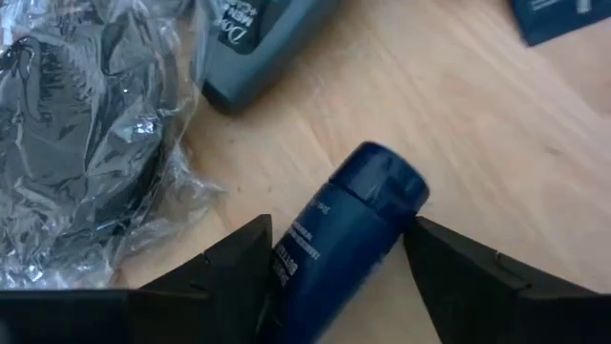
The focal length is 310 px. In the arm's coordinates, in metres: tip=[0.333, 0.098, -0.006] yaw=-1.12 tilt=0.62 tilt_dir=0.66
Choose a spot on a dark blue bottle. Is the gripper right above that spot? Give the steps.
Dark blue bottle: pixel (348, 229)
Going straight down, the gripper lands at: (336, 227)
Gap right in the image ≈ 0.005 m
Gap up in the image ≈ -0.002 m
Image right, in the arm's axes = (cos(yaw), sin(yaw)) = (cos(-1.12), sin(-1.12)) = (0.436, -0.900)
Image up, in the arm's axes = (-sin(yaw), cos(yaw)) = (0.900, 0.436)
Move = gap right × image right + gap up × image up = 0.005 × (0.436, -0.900) + (-0.002) × (0.900, 0.436) = (0.000, -0.005) m
Target = tip + move = (0.333, 0.098) + (0.000, -0.005) = (0.333, 0.093) m
Length of the move = √(0.000² + (-0.005)²) = 0.005 m
Lined up (within 0.02 m)? 0.005 < 0.02, so yes
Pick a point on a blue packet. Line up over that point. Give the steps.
Blue packet: pixel (563, 14)
Going straight down, the gripper lands at: (336, 227)
Gap right in the image ≈ 0.085 m
Gap up in the image ≈ 0.075 m
Image right, in the arm's axes = (cos(yaw), sin(yaw)) = (cos(-1.12), sin(-1.12)) = (0.436, -0.900)
Image up, in the arm's axes = (-sin(yaw), cos(yaw)) = (0.900, 0.436)
Move = gap right × image right + gap up × image up = 0.085 × (0.436, -0.900) + 0.075 × (0.900, 0.436) = (0.105, -0.044) m
Target = tip + move = (0.333, 0.098) + (0.105, -0.044) = (0.438, 0.054) m
Length of the move = √(0.105² + (-0.044)²) = 0.114 m
Lined up to begin with (within 0.02 m)? 0.114 ≥ 0.02, so no
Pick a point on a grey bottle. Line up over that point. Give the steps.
Grey bottle: pixel (259, 39)
Going straight down, the gripper lands at: (336, 227)
Gap right in the image ≈ -0.025 m
Gap up in the image ≈ 0.067 m
Image right, in the arm's axes = (cos(yaw), sin(yaw)) = (cos(-1.12), sin(-1.12)) = (0.436, -0.900)
Image up, in the arm's axes = (-sin(yaw), cos(yaw)) = (0.900, 0.436)
Move = gap right × image right + gap up × image up = -0.025 × (0.436, -0.900) + 0.067 × (0.900, 0.436) = (0.049, 0.052) m
Target = tip + move = (0.333, 0.098) + (0.049, 0.052) = (0.382, 0.150) m
Length of the move = √(0.049² + 0.052²) = 0.071 m
Lined up to begin with (within 0.02 m)? 0.071 ≥ 0.02, so no
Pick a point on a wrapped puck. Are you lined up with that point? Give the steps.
Wrapped puck: pixel (77, 125)
Going straight down, the gripper lands at: (336, 227)
Gap right in the image ≈ -0.088 m
Gap up in the image ≈ 0.034 m
Image right, in the arm's axes = (cos(yaw), sin(yaw)) = (cos(-1.12), sin(-1.12)) = (0.436, -0.900)
Image up, in the arm's axes = (-sin(yaw), cos(yaw)) = (0.900, 0.436)
Move = gap right × image right + gap up × image up = -0.088 × (0.436, -0.900) + 0.034 × (0.900, 0.436) = (-0.008, 0.094) m
Target = tip + move = (0.333, 0.098) + (-0.008, 0.094) = (0.325, 0.192) m
Length of the move = √((-0.008)² + 0.094²) = 0.094 m
Lined up (within 0.02 m)? 0.094 ≥ 0.02, so no
